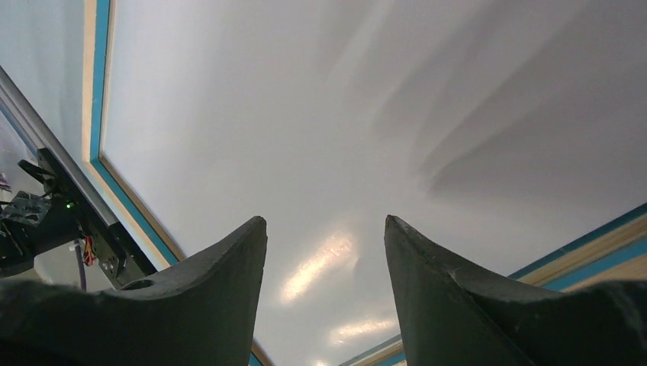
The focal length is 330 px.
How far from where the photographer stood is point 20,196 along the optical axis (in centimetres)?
40.4

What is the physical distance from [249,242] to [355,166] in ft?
0.266

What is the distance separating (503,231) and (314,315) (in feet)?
0.493

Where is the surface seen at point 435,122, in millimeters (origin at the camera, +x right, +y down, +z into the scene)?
(48, -27, 144)

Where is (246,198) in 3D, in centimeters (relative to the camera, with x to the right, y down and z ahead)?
(-5.8, 1.0, 23.8)

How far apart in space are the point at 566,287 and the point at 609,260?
0.018 meters

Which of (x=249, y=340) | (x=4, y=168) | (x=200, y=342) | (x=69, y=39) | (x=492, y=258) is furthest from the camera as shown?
(x=4, y=168)

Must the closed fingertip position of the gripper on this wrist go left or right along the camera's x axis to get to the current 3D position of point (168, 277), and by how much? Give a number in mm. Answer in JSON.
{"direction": "left", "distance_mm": 38}

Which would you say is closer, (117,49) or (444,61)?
(444,61)

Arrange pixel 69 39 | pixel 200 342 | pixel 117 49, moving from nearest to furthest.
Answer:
pixel 200 342, pixel 117 49, pixel 69 39

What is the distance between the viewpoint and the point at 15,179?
585 millimetres

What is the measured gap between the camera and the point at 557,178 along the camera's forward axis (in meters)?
0.125

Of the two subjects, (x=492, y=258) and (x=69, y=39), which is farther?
(x=69, y=39)

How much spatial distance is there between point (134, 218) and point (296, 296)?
7.66 inches

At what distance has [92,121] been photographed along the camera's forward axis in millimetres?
306

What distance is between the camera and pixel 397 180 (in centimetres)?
16.5

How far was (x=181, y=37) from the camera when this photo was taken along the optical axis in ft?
0.713

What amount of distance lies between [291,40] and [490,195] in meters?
0.124

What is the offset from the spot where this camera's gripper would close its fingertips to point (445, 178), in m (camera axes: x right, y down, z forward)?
(0.055, -0.020, 0.001)

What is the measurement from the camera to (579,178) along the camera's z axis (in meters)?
0.121

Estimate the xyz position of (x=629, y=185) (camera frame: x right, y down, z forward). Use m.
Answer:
(0.106, 0.000, 0.114)

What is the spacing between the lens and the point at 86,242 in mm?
460

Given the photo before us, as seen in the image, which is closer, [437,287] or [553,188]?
[437,287]

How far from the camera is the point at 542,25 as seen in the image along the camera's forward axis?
11.2 cm

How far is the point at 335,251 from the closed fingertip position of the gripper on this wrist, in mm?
62

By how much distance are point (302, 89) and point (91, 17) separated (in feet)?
0.627

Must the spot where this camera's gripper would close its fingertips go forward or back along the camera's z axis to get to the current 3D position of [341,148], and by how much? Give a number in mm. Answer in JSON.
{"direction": "forward", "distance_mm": 27}
